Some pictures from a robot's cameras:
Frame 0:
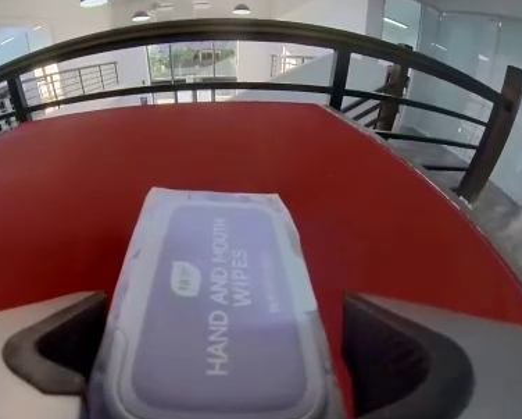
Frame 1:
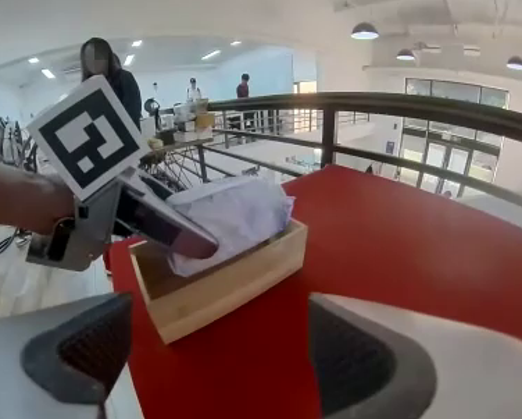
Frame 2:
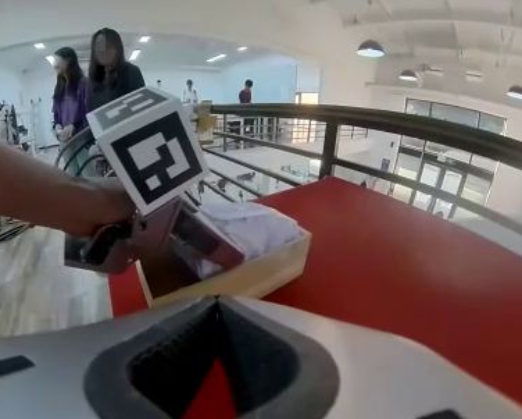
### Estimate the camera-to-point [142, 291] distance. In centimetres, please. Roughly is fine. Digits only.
28

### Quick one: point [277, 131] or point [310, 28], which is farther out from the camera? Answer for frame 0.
point [310, 28]

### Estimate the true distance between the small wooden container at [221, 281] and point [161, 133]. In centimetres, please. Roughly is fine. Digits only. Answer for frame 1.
159

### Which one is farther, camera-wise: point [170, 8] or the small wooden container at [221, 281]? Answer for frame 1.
point [170, 8]

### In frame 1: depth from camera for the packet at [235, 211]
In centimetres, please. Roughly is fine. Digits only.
22

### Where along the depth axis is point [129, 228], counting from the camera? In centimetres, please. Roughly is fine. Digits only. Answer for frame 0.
19

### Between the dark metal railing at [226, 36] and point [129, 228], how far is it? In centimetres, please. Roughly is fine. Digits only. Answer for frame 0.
74

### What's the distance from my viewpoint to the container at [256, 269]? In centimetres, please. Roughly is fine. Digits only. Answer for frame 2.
25

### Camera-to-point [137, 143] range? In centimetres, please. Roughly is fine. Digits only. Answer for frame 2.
12

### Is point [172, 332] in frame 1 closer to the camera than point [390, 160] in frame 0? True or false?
true

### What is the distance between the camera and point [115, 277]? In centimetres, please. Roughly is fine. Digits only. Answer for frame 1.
31

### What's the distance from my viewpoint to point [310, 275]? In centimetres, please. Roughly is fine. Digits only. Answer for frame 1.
34

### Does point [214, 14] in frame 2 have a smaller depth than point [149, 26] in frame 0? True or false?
false

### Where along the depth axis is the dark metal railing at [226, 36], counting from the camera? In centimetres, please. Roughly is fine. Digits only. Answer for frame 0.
59

